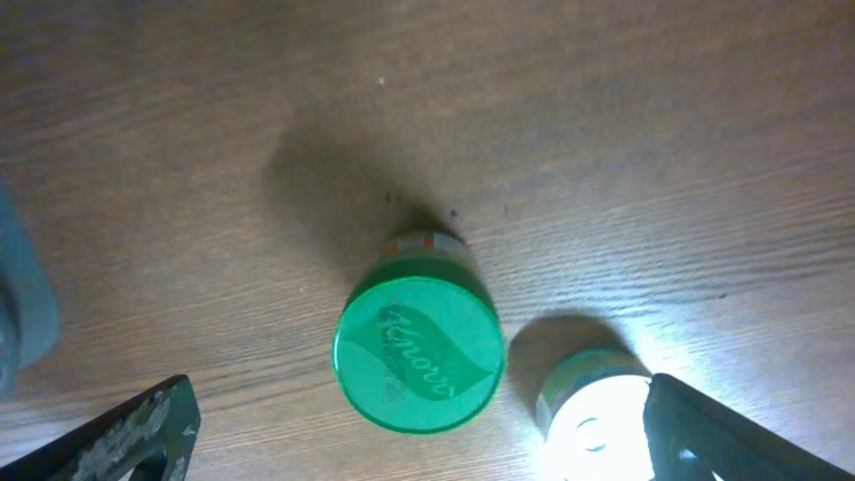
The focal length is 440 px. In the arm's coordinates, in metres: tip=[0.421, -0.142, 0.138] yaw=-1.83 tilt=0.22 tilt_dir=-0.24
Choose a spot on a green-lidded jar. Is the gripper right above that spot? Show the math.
Green-lidded jar: pixel (420, 341)
Spot straight below the gripper: (425, 301)
Error right in the image ≈ -0.002 m
Error up in the image ≈ -0.016 m
Image right, in the arm's axes = (cos(yaw), sin(yaw)) = (cos(-1.83), sin(-1.83)) = (-0.256, -0.967)
Image up, in the arm's axes = (-sin(yaw), cos(yaw)) = (0.967, -0.256)
Move = error right × image right + error up × image up = -0.002 × (-0.256, -0.967) + (-0.016) × (0.967, -0.256) = (-0.015, 0.006) m
Goal = tip + move = (0.421, -0.142) + (-0.015, 0.006) = (0.406, -0.136) m
Distance to move = √((-0.015)² + 0.006²) = 0.016 m
Lined up (within 0.02 m)? 0.016 < 0.02, so yes
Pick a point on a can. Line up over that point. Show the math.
Can: pixel (589, 409)
Spot straight below the gripper: (425, 301)
Error right in the image ≈ 0.085 m
Error up in the image ≈ -0.079 m
Image right, in the arm's axes = (cos(yaw), sin(yaw)) = (cos(-1.83), sin(-1.83)) = (-0.256, -0.967)
Image up, in the arm's axes = (-sin(yaw), cos(yaw)) = (0.967, -0.256)
Move = error right × image right + error up × image up = 0.085 × (-0.256, -0.967) + (-0.079) × (0.967, -0.256) = (-0.098, -0.062) m
Goal = tip + move = (0.421, -0.142) + (-0.098, -0.062) = (0.323, -0.204) m
Distance to move = √((-0.098)² + (-0.062)²) = 0.116 m
Lined up to begin with (within 0.02 m)? 0.116 ≥ 0.02, so no
